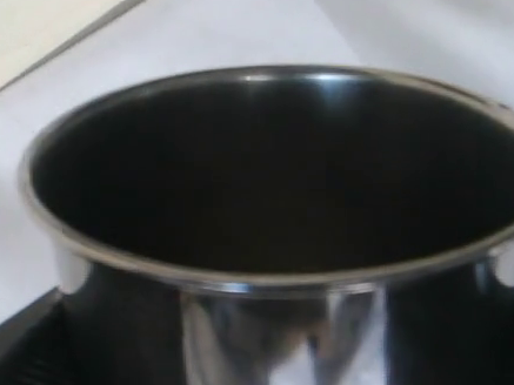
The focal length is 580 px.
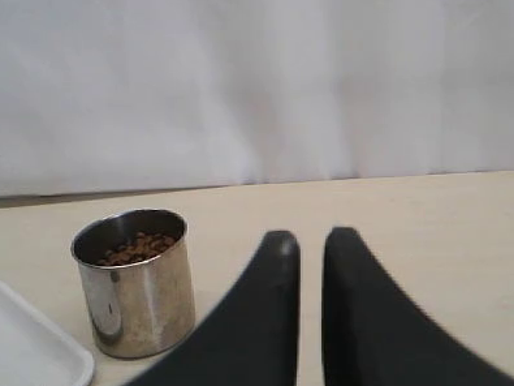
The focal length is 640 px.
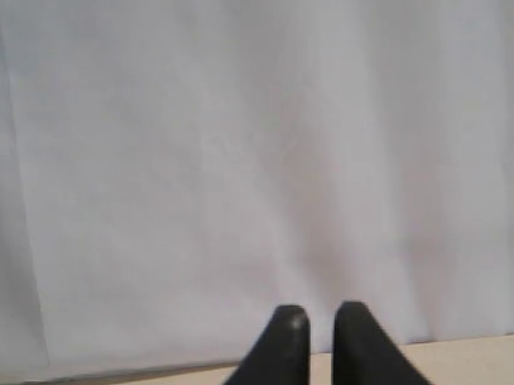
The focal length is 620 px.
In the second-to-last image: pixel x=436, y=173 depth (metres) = 0.745
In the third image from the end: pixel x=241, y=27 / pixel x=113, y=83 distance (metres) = 0.122
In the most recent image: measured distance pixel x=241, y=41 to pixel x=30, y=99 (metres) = 0.233
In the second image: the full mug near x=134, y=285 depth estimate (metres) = 0.459
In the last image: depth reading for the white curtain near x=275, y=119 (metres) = 0.658
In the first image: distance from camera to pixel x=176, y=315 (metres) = 0.069
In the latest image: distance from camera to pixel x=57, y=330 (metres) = 0.735
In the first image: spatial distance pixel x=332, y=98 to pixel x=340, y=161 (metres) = 0.014
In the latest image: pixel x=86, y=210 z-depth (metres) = 0.702
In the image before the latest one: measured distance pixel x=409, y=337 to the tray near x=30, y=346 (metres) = 0.480
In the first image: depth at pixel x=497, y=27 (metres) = 0.529
